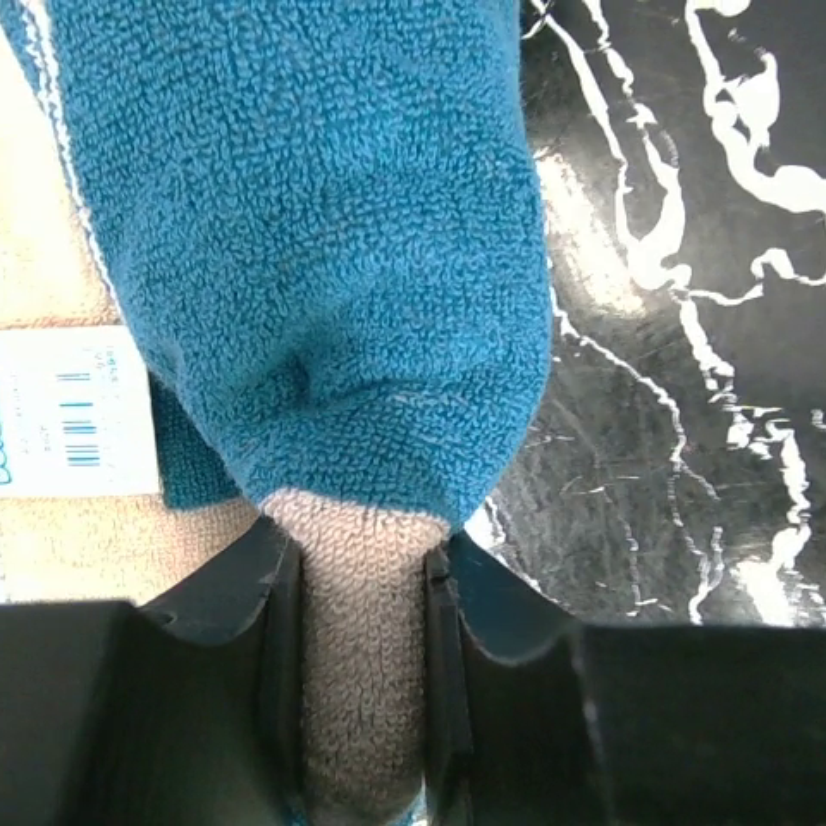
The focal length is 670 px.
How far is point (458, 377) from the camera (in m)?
0.102
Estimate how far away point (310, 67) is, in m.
0.096
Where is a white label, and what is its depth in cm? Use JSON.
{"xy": [57, 431], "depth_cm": 13.6}
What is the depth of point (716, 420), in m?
0.193
